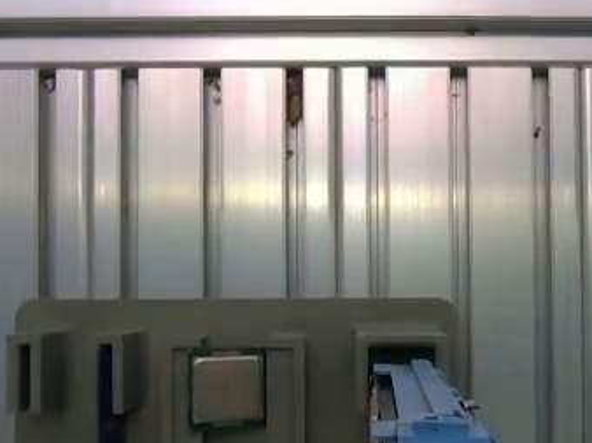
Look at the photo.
the point at 587,67 distance to camera = 13.1 inches
lens-to-point at 451,91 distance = 13.4 inches
the point at 219,391 depth from viewpoint = 12.6 inches
depth at the point at 587,21 = 13.2 inches
point-to-point distance the point at 587,67–the point at 587,21 = 0.9 inches
the point at 479,389 / the point at 451,91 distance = 5.7 inches
measured depth of the point at 384,41 = 13.5 inches
